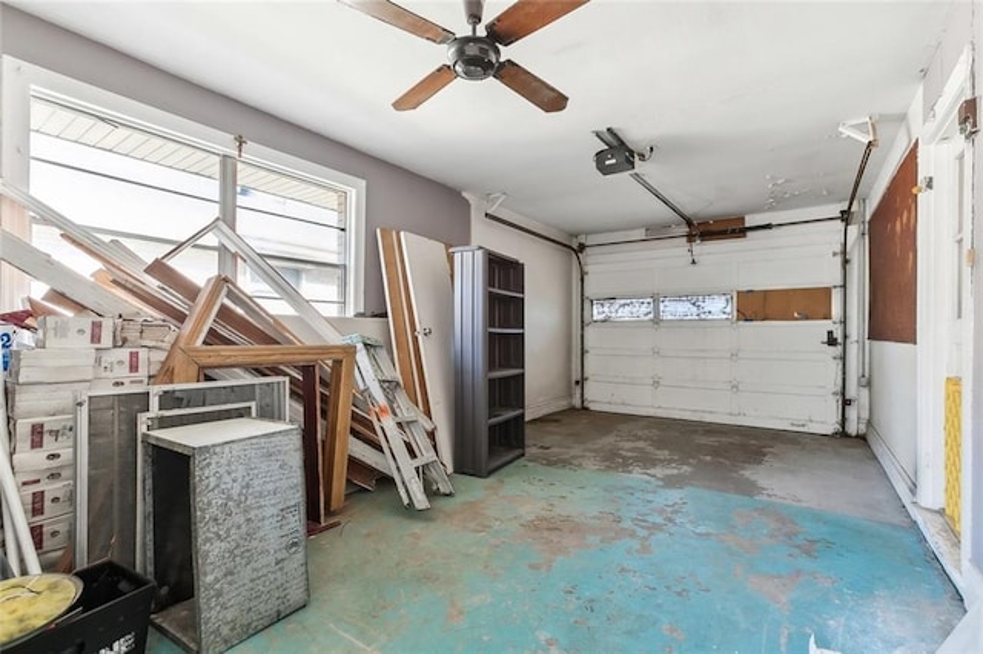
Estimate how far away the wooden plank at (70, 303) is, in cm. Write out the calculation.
Endpoints: (46, 291), (96, 313)
Actual span ≈ 27.6 cm
Apparent span = √((96 - 46)² + (313 - 291)²) = 55 px
Focal length ≈ 450 px
Depth = focal length × actual span / apparent span = 450 × 27.6 / 55 = 225.8 cm
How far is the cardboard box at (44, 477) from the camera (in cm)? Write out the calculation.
Endpoints: (16, 481), (74, 473)
Actual span ≈ 24.5 cm
Apparent span = √((74 - 16)² + (481 - 473)²) = 59 px
Depth = focal length × actual span / apparent span = 450 × 24.5 / 59 = 186.9 cm
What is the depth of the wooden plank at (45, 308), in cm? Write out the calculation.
Endpoints: (27, 297), (68, 315)
Actual span ≈ 21.1 cm
Apparent span = √((68 - 27)² + (315 - 297)²) = 45 px
Depth = focal length × actual span / apparent span = 450 × 21.1 / 45 = 211.0 cm
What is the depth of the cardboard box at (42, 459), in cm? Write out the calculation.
Endpoints: (12, 463), (73, 456)
Actual span ≈ 25.9 cm
Apparent span = √((73 - 12)² + (463 - 456)²) = 61 px
Depth = focal length × actual span / apparent span = 450 × 25.9 / 61 = 191.1 cm
